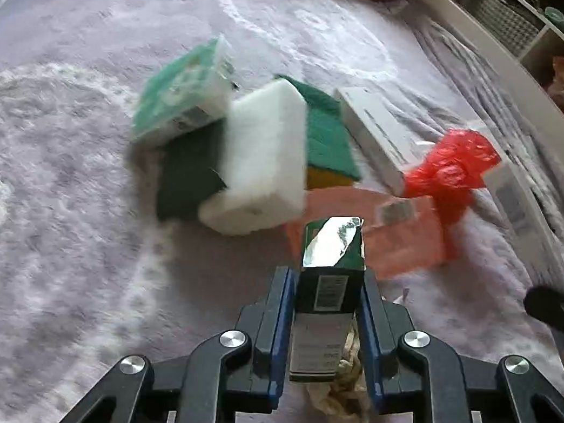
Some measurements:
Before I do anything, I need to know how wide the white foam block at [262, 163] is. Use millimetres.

47 millimetres

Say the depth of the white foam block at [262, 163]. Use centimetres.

16.6 centimetres

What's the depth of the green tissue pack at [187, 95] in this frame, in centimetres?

16.4 centimetres

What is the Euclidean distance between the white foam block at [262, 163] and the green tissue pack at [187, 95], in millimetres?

58 millimetres

